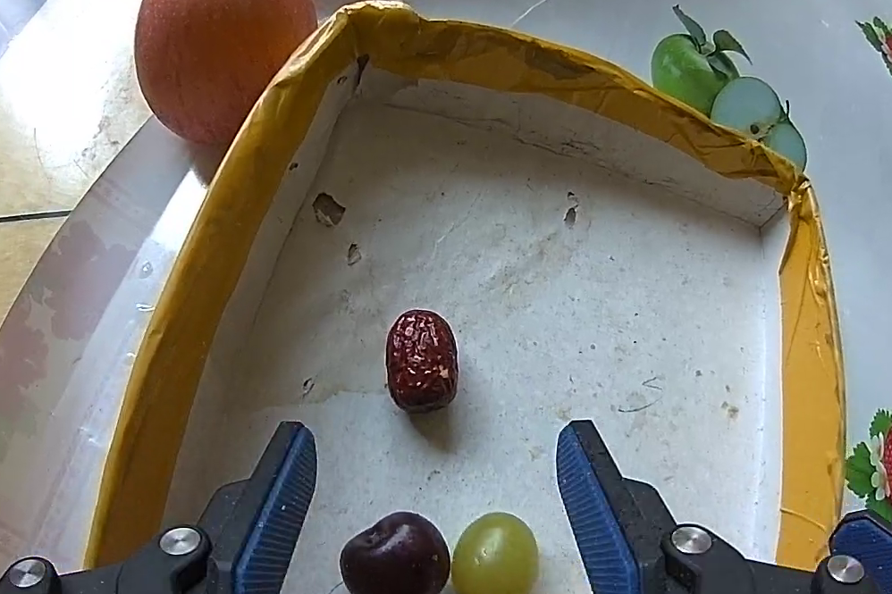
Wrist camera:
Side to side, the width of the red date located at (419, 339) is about 2 centimetres.
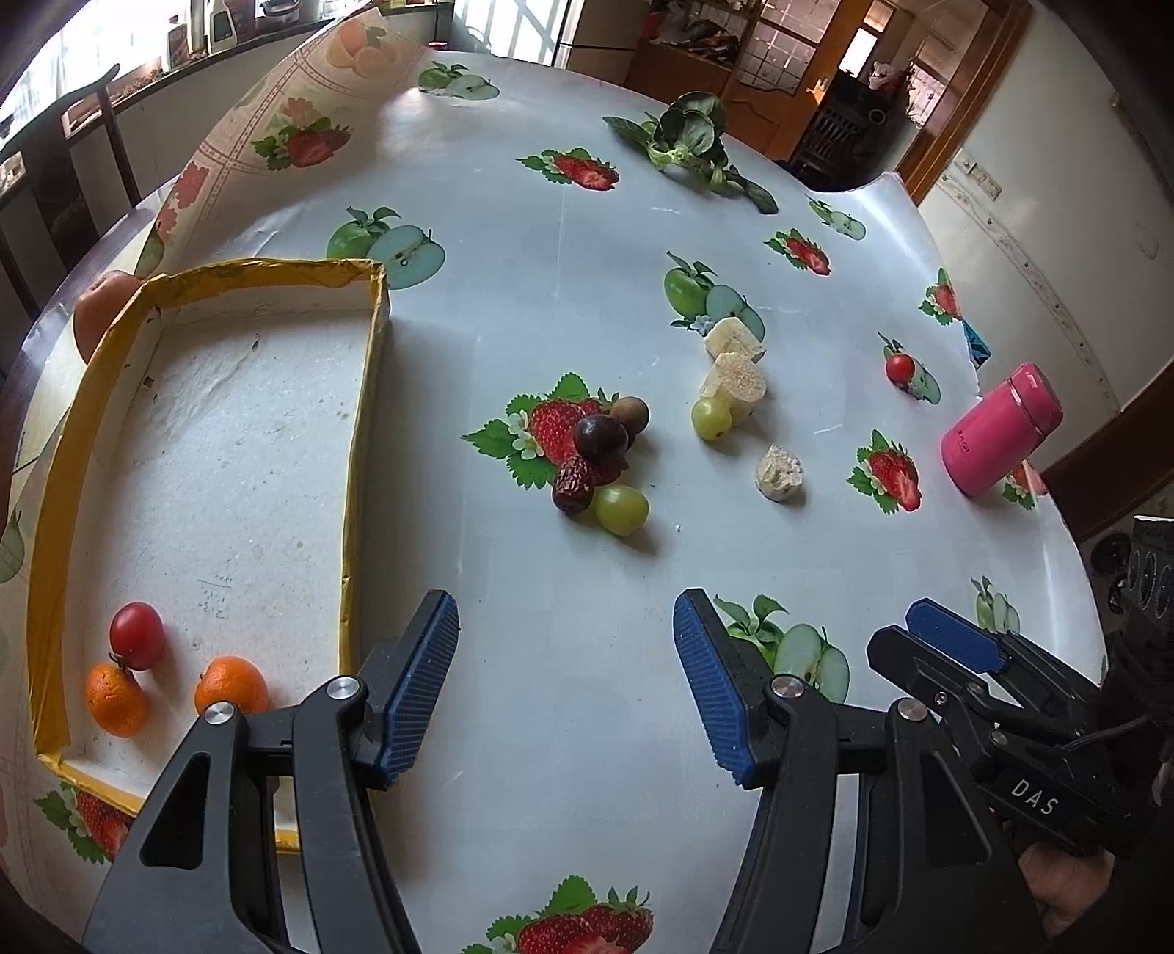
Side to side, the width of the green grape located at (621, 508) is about 3 centimetres.
